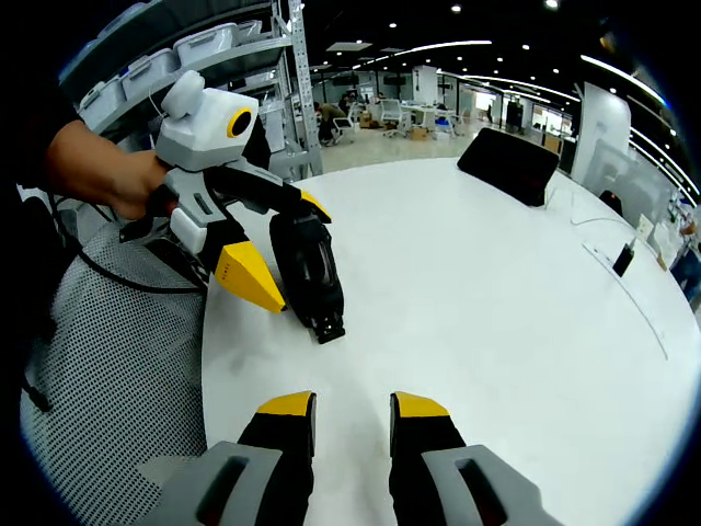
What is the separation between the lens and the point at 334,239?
0.296 m

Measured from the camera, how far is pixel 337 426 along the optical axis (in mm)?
141

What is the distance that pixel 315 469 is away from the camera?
0.118 meters

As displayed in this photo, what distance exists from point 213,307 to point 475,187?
0.492 meters

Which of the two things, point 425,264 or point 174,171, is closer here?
point 174,171

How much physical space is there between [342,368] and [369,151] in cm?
323.8

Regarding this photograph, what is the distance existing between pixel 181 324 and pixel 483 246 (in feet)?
1.236

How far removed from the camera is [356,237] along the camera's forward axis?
0.967ft

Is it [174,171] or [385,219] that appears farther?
[385,219]

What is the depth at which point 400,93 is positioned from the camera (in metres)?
4.049

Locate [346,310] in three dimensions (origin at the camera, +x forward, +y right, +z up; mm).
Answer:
(215, -6, -31)

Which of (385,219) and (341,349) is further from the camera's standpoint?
(385,219)

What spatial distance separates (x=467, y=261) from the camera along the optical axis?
249 mm

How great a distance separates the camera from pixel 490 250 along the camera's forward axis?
260mm

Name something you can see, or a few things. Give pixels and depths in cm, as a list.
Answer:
- tape measure (308,264): 18.3 cm

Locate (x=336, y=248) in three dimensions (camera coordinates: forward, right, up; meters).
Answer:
(0.282, -0.020, 0.036)

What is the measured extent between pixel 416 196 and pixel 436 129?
410.9 centimetres

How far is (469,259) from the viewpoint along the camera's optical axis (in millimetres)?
251
